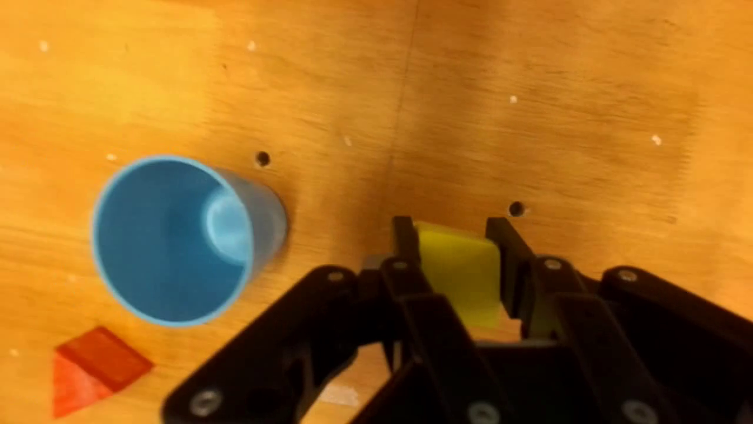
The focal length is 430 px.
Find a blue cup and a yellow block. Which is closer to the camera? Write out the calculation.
Blue cup: pixel (192, 222), depth ≈ 27.7 cm
Yellow block: pixel (459, 254), depth ≈ 15.1 cm
Depths: 15.1 < 27.7
Closer to the camera: yellow block
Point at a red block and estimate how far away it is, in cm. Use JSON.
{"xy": [97, 365], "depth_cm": 27.9}
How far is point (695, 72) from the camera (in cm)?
25.0
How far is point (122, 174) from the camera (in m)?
0.21
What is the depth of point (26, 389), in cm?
32.0
